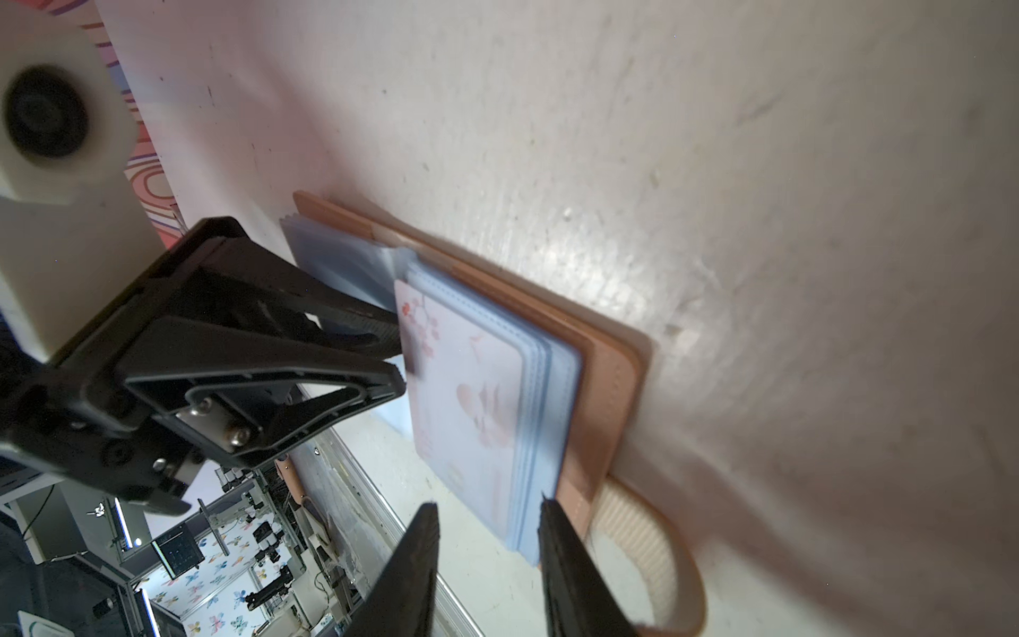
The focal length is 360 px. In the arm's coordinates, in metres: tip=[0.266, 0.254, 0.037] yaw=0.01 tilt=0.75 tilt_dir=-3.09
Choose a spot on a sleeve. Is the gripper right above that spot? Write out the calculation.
Sleeve: pixel (551, 386)
Spot straight below the gripper: (549, 463)
Gap right in the image ≈ -0.002 m
Gap up in the image ≈ 0.028 m
Image right, in the arm's axes = (cos(yaw), sin(yaw)) = (cos(0.01), sin(0.01)) = (1.000, 0.010)
Image up, in the arm's axes = (-sin(yaw), cos(yaw)) = (-0.010, 1.000)
Move = gap right × image right + gap up × image up = -0.002 × (1.000, 0.010) + 0.028 × (-0.010, 1.000) = (-0.002, 0.028) m
Goal = tip + move = (0.266, 0.254) + (-0.002, 0.028) = (0.264, 0.282) m
Length of the move = √((-0.002)² + 0.028²) = 0.028 m
Lined up (within 0.02 m)? 0.028 ≥ 0.02, so no
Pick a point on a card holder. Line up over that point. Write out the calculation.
Card holder: pixel (605, 376)
Spot straight below the gripper: (549, 463)
Gap right in the image ≈ 0.012 m
Gap up in the image ≈ 0.037 m
Image right, in the arm's axes = (cos(yaw), sin(yaw)) = (cos(0.01), sin(0.01)) = (1.000, 0.010)
Image up, in the arm's axes = (-sin(yaw), cos(yaw)) = (-0.010, 1.000)
Move = gap right × image right + gap up × image up = 0.012 × (1.000, 0.010) + 0.037 × (-0.010, 1.000) = (0.012, 0.037) m
Goal = tip + move = (0.266, 0.254) + (0.012, 0.037) = (0.278, 0.291) m
Length of the move = √(0.012² + 0.037²) = 0.039 m
Lined up to begin with (within 0.02 m)? 0.039 ≥ 0.02, so no
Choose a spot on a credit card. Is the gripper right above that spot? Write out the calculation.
Credit card: pixel (469, 386)
Spot straight below the gripper: (549, 463)
Gap right in the image ≈ -0.034 m
Gap up in the image ≈ 0.011 m
Image right, in the arm's axes = (cos(yaw), sin(yaw)) = (cos(0.01), sin(0.01)) = (1.000, 0.010)
Image up, in the arm's axes = (-sin(yaw), cos(yaw)) = (-0.010, 1.000)
Move = gap right × image right + gap up × image up = -0.034 × (1.000, 0.010) + 0.011 × (-0.010, 1.000) = (-0.034, 0.011) m
Goal = tip + move = (0.266, 0.254) + (-0.034, 0.011) = (0.232, 0.265) m
Length of the move = √((-0.034)² + 0.011²) = 0.036 m
Lined up (within 0.02 m)? 0.036 ≥ 0.02, so no
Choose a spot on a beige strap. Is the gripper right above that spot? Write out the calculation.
Beige strap: pixel (651, 551)
Spot straight below the gripper: (549, 463)
Gap right in the image ≈ 0.033 m
Gap up in the image ≈ -0.010 m
Image right, in the arm's axes = (cos(yaw), sin(yaw)) = (cos(0.01), sin(0.01)) = (1.000, 0.010)
Image up, in the arm's axes = (-sin(yaw), cos(yaw)) = (-0.010, 1.000)
Move = gap right × image right + gap up × image up = 0.033 × (1.000, 0.010) + (-0.010) × (-0.010, 1.000) = (0.033, -0.010) m
Goal = tip + move = (0.266, 0.254) + (0.033, -0.010) = (0.299, 0.244) m
Length of the move = √(0.033² + (-0.010)²) = 0.034 m
Lined up (within 0.02 m)? 0.034 ≥ 0.02, so no
